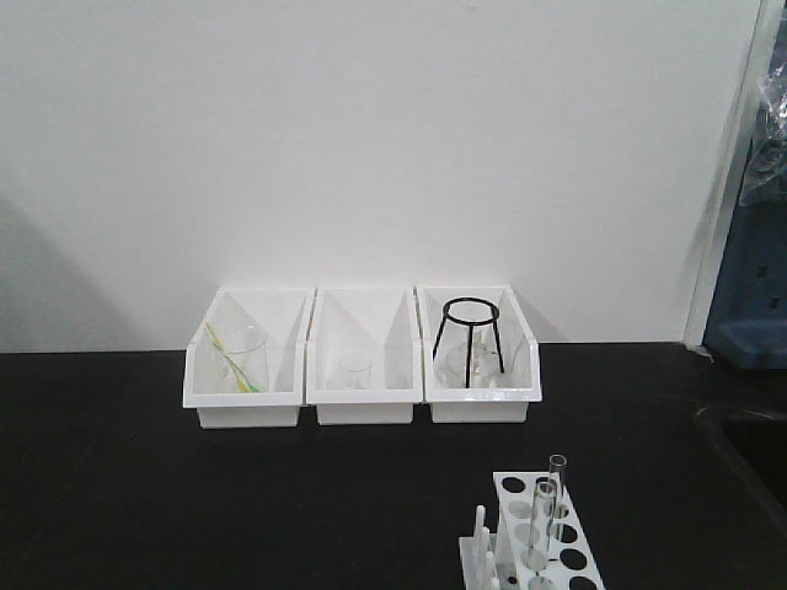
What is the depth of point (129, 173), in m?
0.90
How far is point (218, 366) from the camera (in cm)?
86.7
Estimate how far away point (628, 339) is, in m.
1.04
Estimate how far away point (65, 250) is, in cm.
93.9
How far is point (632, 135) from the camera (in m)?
0.90
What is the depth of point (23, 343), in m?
1.00
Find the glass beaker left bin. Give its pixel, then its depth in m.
(236, 352), 0.984 m
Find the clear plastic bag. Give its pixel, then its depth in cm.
(758, 188), 83.5 cm
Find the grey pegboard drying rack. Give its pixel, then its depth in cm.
(747, 320), 99.0 cm
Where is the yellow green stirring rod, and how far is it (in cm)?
(244, 385), 90.5 cm
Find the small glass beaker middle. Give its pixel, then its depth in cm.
(352, 375), 91.9 cm
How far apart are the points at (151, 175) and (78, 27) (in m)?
0.21
